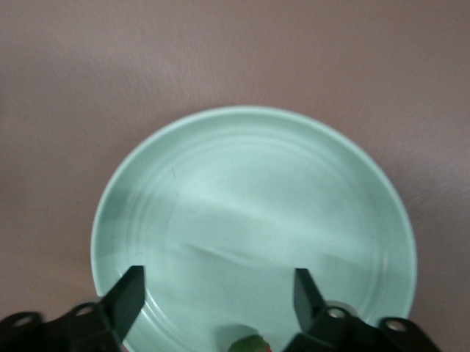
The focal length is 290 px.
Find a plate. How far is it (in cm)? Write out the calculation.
Position in the image: (250, 191)
Edges: (92, 229), (411, 229)
Span in the image = 411 − 92 = 319 px
True span ≈ 19.0 cm
Depth = focal length × true span ÷ span in the image = 290 × 19.0 ÷ 319 = 17.3 cm
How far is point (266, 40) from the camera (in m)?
0.176
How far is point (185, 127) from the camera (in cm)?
16.6
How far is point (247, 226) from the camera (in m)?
0.194
